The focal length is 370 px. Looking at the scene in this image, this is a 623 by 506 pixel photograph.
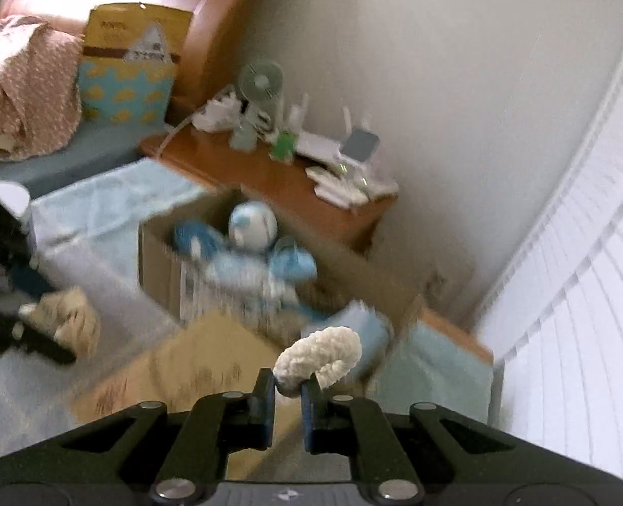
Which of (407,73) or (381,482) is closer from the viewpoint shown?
(381,482)

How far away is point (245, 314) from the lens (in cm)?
25.8

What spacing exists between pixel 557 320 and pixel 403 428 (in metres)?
0.377

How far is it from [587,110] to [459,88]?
1.049 feet

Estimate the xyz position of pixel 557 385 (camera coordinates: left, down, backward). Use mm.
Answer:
(-230, 115, -277)

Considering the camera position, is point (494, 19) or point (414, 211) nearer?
point (494, 19)

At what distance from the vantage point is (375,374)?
275 mm

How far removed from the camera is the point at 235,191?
1.287ft

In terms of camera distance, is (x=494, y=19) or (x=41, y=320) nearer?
(x=41, y=320)

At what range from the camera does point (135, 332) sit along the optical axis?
28.5cm

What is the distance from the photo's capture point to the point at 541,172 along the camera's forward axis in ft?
2.517

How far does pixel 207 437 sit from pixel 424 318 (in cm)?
39.8

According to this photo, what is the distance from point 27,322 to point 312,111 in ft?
3.041

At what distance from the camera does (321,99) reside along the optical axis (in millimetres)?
951

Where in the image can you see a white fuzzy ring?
(321, 351)

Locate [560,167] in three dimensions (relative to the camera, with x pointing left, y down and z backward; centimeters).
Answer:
(-59.0, -21.9, -73.7)

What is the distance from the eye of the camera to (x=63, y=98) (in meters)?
0.672

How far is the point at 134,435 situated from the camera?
6.6cm
